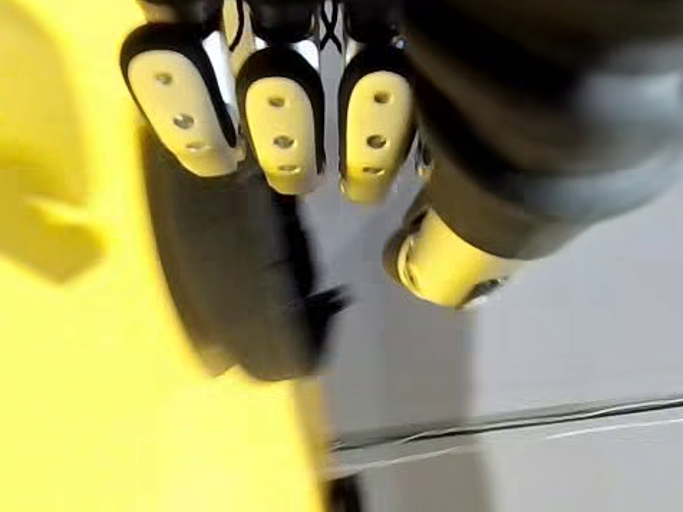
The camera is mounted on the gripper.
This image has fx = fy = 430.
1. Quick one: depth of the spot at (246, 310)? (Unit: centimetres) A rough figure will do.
About 21 cm.
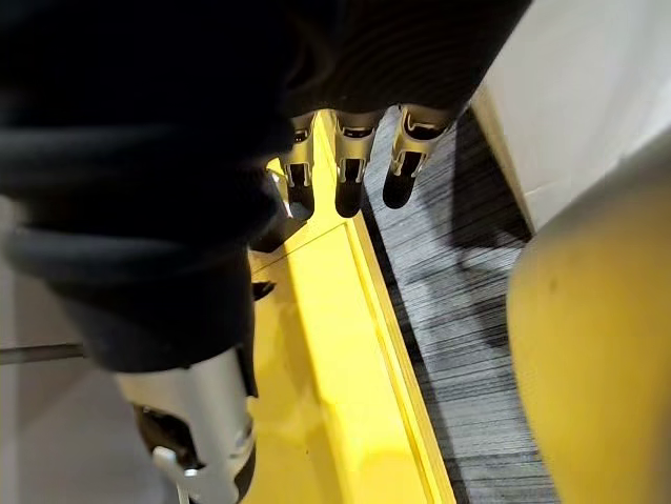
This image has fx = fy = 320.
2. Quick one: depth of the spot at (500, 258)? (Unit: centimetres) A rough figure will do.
About 50 cm.
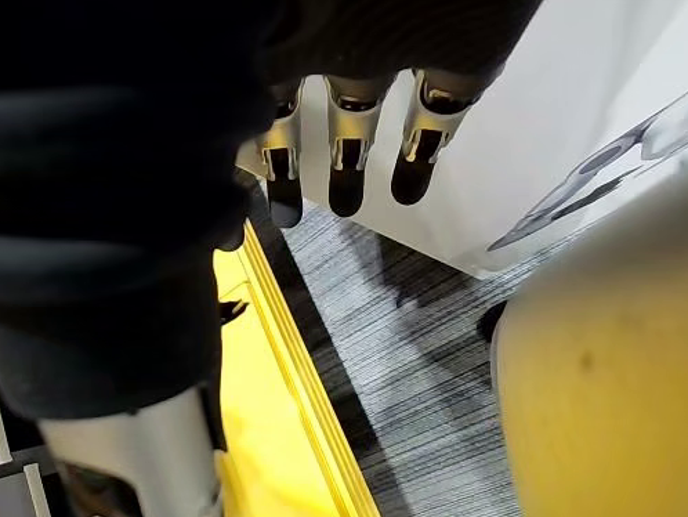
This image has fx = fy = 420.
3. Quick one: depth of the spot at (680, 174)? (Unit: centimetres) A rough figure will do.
About 11 cm.
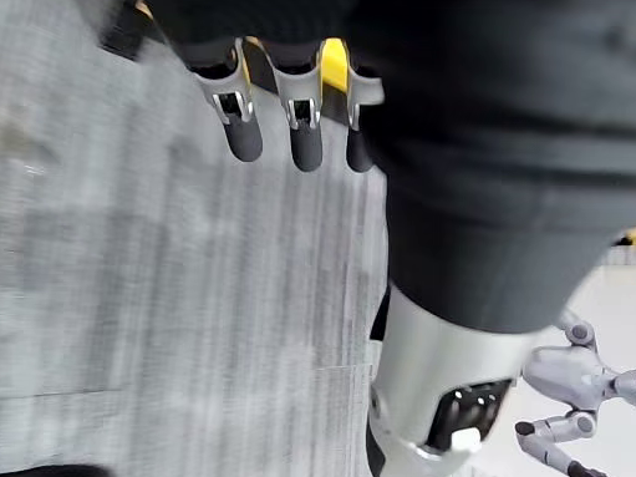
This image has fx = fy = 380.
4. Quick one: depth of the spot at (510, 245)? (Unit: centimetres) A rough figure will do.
About 6 cm.
